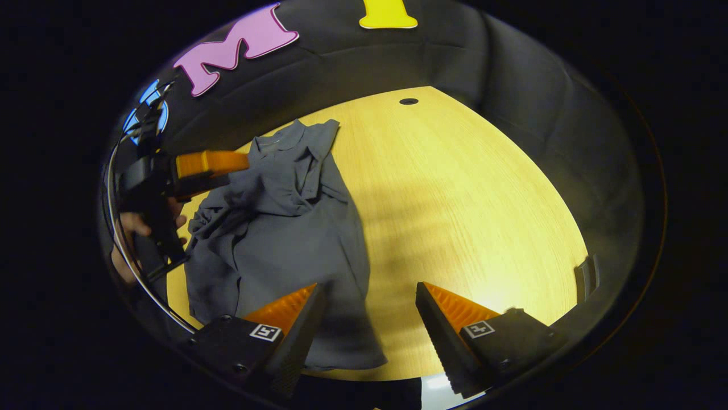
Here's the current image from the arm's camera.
1. What's the range from the camera to point [231, 255]?
0.226 m
2. How much distance separates the camera from point [396, 310]?
0.178 m
3. Depth estimate for point [380, 278], please.
0.205 m
4. What distance is point [327, 164] from the camera at?
0.327 m
5. ok so point [216, 205] and point [300, 241], which one is further away from the camera in this shot
point [216, 205]
6. What is the true 3D distance from point [242, 176] to point [327, 164]?
0.187 m
7. What's the depth to point [242, 176]?
0.312 m
